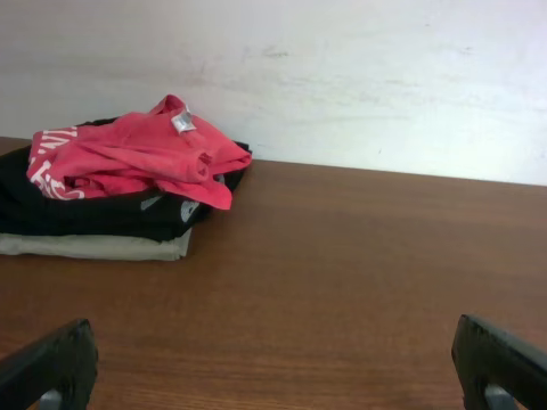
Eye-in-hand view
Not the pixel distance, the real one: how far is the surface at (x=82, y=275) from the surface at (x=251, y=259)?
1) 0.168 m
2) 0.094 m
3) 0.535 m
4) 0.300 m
1
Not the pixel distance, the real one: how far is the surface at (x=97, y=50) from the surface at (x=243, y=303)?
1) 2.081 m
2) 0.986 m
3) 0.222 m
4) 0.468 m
4
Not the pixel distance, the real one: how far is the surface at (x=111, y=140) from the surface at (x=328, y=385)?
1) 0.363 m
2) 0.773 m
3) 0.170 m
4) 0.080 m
1
